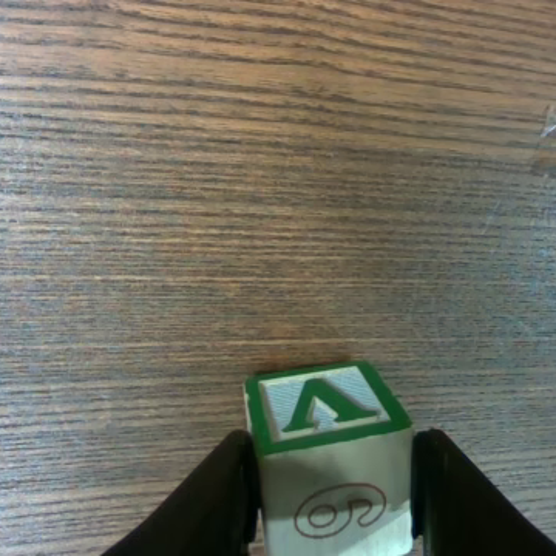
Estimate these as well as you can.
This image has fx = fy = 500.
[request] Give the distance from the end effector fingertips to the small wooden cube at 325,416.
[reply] 0.008 m
